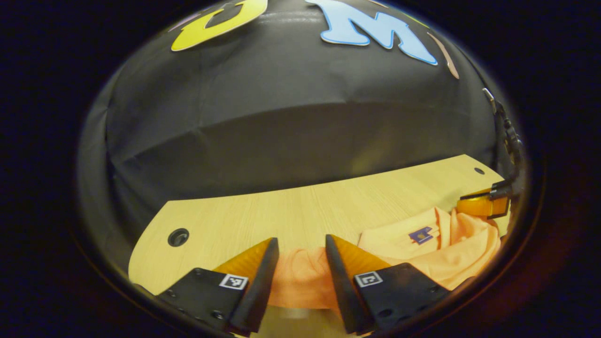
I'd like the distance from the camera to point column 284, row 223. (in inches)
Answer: 9.2
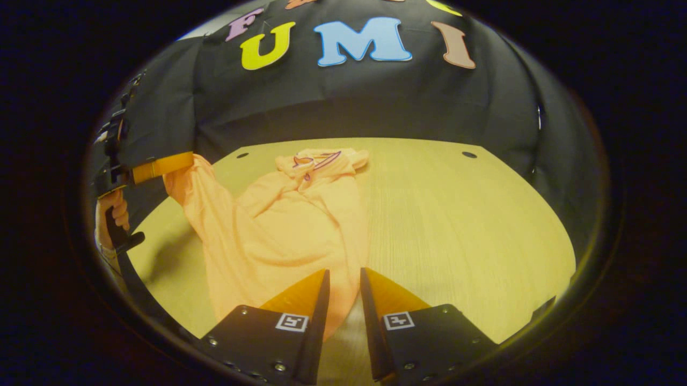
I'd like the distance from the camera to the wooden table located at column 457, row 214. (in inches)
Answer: 9.3
